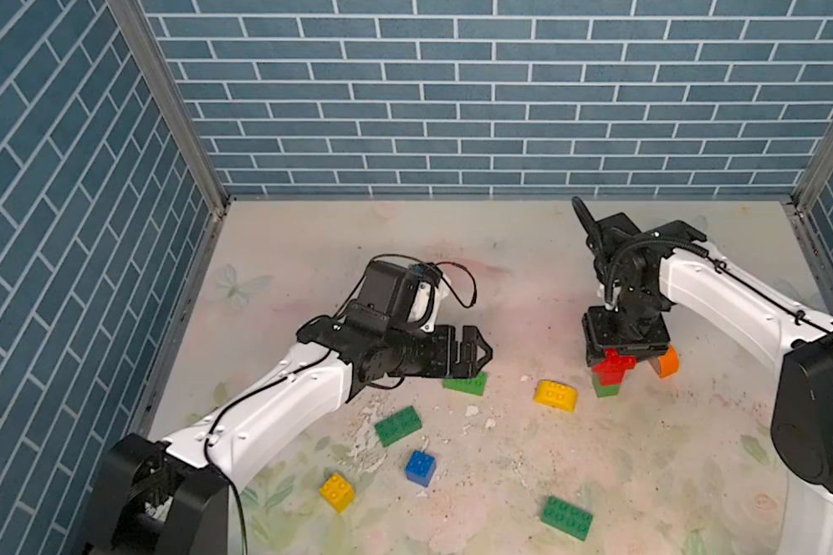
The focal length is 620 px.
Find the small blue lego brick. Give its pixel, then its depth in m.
(421, 467), 0.856 m
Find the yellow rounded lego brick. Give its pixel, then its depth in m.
(549, 392), 0.950 m
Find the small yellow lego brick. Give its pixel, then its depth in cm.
(340, 494), 83.3 cm
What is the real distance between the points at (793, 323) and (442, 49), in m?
0.71
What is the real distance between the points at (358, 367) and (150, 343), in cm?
61.6
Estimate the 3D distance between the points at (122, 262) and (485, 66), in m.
0.66
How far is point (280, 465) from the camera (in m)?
0.89
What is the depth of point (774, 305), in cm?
57.0
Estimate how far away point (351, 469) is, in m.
0.89
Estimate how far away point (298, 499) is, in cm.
86.2
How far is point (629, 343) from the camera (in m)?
0.81
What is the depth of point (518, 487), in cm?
87.7
